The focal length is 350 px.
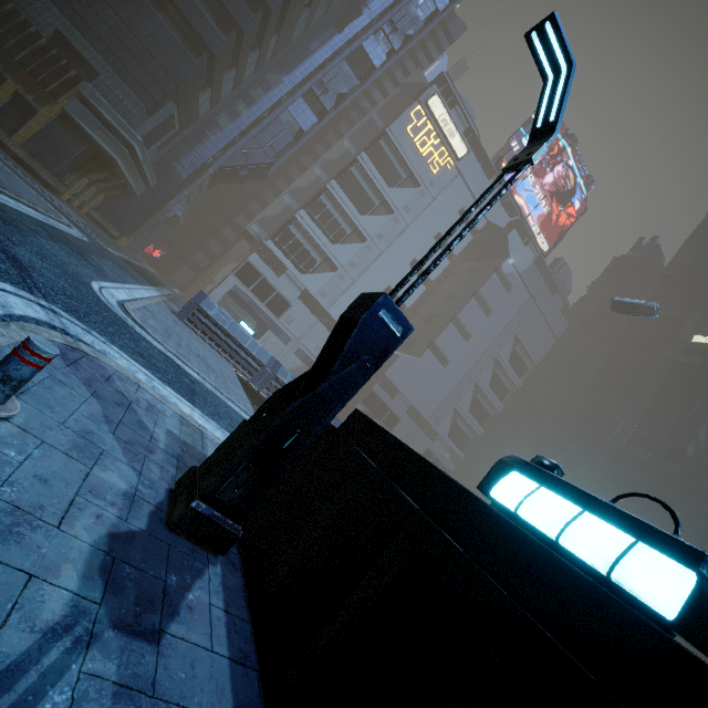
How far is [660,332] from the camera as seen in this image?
212 ft

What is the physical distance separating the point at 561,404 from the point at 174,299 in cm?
6905

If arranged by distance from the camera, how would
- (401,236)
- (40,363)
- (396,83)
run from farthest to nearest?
(396,83)
(401,236)
(40,363)

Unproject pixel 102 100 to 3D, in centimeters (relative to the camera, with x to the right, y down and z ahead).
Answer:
(-1600, -1614, 2250)

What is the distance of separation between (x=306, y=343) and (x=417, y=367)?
19.1m

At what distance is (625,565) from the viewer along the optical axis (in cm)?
177

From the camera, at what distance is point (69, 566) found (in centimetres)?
213

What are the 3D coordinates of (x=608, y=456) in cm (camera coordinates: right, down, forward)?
(4074, 1635, 5656)

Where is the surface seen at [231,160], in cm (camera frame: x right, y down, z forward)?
(-1298, -2050, 3759)

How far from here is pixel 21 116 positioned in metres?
21.8

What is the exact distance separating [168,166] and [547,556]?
40507 millimetres

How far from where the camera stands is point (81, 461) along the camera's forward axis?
302 cm

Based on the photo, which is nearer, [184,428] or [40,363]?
[40,363]

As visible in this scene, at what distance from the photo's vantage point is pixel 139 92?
2409 cm

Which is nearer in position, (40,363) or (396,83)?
(40,363)

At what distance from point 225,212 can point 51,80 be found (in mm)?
36255

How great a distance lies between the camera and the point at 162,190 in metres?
33.1

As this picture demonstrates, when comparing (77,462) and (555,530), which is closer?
(555,530)

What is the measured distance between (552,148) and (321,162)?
4176 centimetres

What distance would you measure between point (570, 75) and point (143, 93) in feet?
97.8

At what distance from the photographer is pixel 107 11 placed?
22.8 meters

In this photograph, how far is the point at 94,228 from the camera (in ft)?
86.3

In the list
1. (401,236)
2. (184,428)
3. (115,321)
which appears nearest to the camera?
(184,428)
